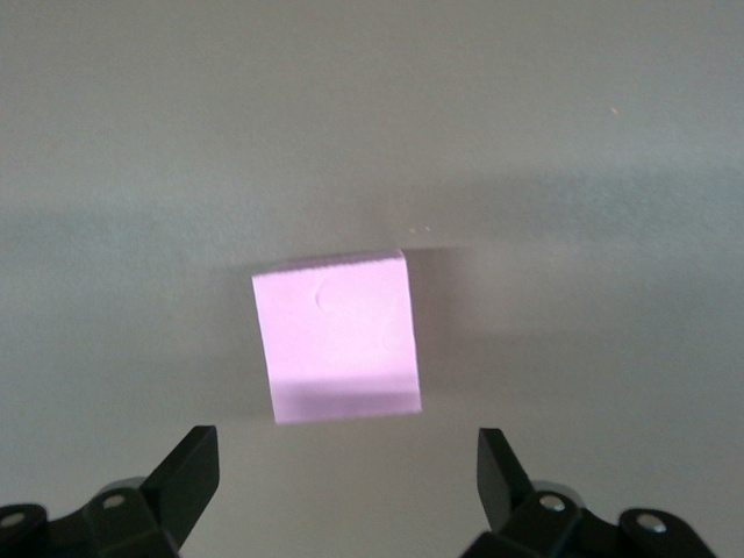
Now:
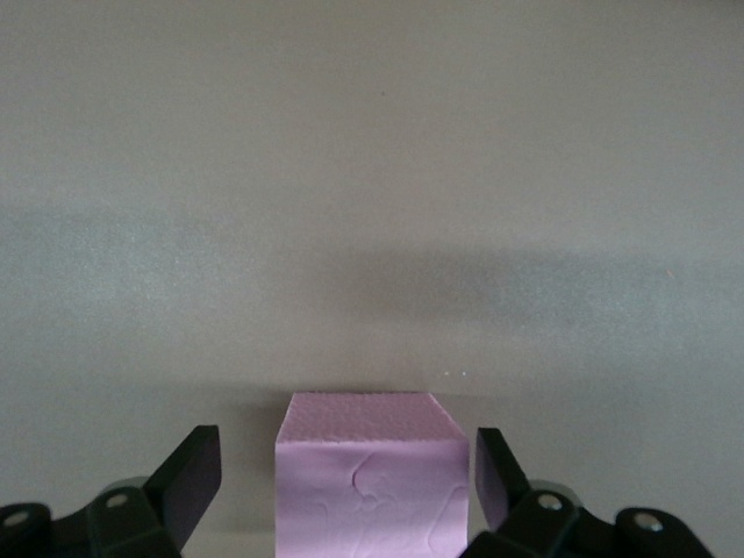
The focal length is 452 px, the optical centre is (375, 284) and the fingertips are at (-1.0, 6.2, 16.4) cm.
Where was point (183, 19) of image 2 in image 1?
out of view
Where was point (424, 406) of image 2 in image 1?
[387, 253]
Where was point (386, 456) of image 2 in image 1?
[341, 279]
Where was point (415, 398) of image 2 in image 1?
[384, 252]
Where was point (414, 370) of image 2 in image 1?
[383, 230]
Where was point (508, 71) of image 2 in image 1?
out of view
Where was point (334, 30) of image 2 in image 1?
out of view
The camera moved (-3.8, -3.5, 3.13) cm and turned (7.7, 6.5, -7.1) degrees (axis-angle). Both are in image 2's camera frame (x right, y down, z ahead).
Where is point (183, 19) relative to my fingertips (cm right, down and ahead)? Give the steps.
In image 1: out of view, so can't triangulate
Depth ~ 18.9 cm
Right of the camera ~ -8.2 cm
Down from the camera ~ -11.2 cm
From the fingertips = (right, down, depth) - fingertips = (-8.2, -11.2, 18.9) - (-1.0, 6.2, 16.4) = (-7.2, -17.4, 2.5) cm
Would closing now pinch that exact spot? no
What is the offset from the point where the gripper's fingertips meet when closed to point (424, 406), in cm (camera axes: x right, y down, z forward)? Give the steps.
In image 1: (387, 253)
Lens distortion: small
Corrected for the turn = (387, 253) rotated by (-7.7, -6.5, 7.1) degrees = (336, 312)
Shift in y = 312 - 406 = -94 px
Pixels from centre = 312 - 284 = 28 px
Depth = (focal length * move down - pixels from centre * move ahead) / shift = (452 * (-3.5) - 28 * 3.13) / (-94) = (-1582 - 87.64) / (-94) = -1669.64 / (-94) = 17.8 cm
Right of the camera = (x - centre x) * depth / focal length = (424 - 375) * 17.8 / 452 = 1.9 cm
Down from the camera = (y - centre y) * depth / focal length = (406 - 284) * 17.8 / 452 = 4.8 cm
From the fingertips = (right, down, depth) - fingertips = (1.9, 4.8, 17.8) - (-1.0, 6.2, 16.4) = (2.9, -1.4, 1.4) cm
Would closing now pinch that exact spot? maybe
